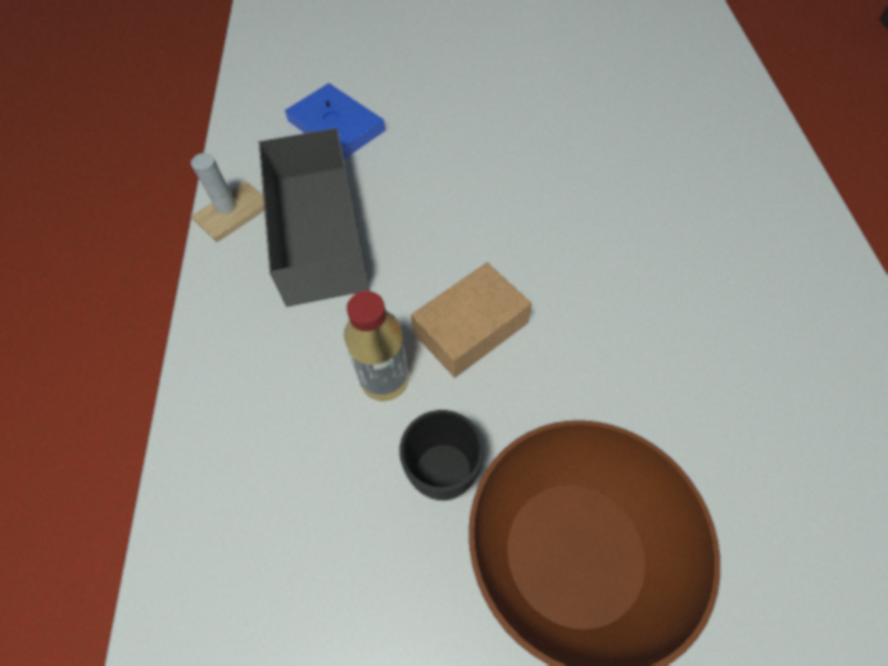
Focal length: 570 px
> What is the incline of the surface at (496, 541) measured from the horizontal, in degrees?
55 deg
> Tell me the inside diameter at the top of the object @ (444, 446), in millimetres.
60 mm
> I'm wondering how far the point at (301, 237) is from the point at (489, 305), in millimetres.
239 mm
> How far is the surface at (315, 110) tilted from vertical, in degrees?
89 deg
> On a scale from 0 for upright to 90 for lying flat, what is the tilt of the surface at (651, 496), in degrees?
28 deg
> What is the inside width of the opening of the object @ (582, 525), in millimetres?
166 mm
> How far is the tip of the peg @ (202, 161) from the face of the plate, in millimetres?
68 mm
